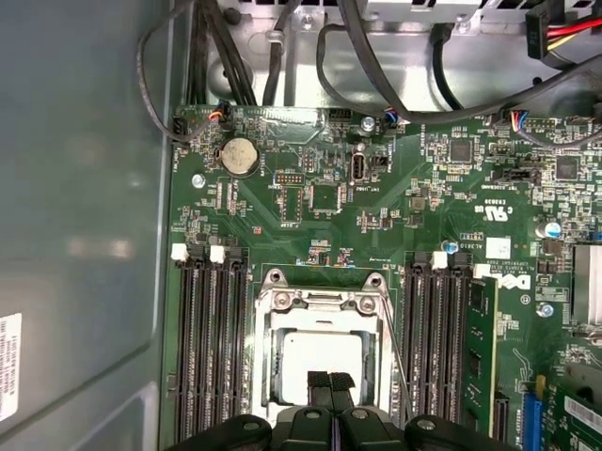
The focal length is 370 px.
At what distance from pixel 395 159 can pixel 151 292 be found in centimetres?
15.3

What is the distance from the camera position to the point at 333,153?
0.209 meters

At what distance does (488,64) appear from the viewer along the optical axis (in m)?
0.220

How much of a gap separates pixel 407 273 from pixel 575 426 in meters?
0.099

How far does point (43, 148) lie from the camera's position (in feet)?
0.387

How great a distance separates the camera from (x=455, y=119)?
19.9 cm

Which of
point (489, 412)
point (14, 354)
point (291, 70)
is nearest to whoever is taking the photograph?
point (14, 354)

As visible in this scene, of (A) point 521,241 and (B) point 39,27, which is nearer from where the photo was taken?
(B) point 39,27

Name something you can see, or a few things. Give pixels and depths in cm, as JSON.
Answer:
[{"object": "thin locking lever", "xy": [393, 343], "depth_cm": 20.2}, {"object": "cpu cover", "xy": [266, 343], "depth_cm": 20.6}]

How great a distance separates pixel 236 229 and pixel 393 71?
0.133 m

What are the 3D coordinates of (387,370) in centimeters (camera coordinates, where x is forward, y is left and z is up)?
(20.3, -4.7, -7.7)

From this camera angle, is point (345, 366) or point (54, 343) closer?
point (54, 343)

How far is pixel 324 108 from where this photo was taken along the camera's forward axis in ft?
0.687

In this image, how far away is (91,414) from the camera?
14.9cm

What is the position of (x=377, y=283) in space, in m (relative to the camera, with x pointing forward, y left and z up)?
(0.207, -0.043, -0.029)

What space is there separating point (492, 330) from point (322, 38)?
18.3 centimetres

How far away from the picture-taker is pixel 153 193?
0.652 ft

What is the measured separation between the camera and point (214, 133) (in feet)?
0.697
